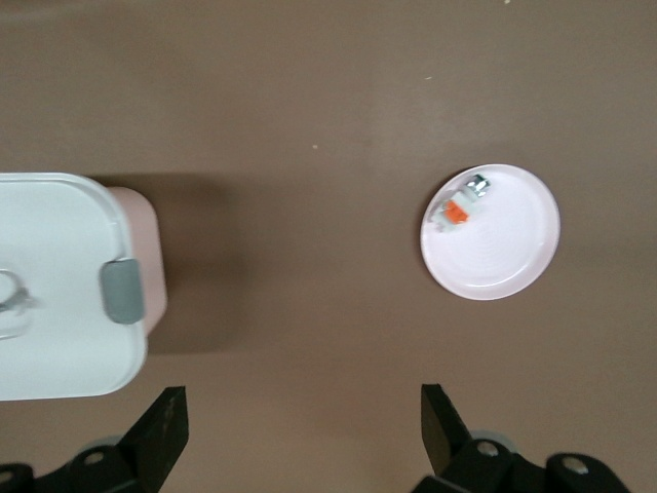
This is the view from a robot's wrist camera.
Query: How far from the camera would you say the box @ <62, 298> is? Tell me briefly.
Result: 39.8 centimeters.
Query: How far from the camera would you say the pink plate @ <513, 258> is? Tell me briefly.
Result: 54.8 centimeters.
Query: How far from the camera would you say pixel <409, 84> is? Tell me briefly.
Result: 50.3 centimeters.
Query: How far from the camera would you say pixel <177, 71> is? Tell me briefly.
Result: 49.7 centimeters.
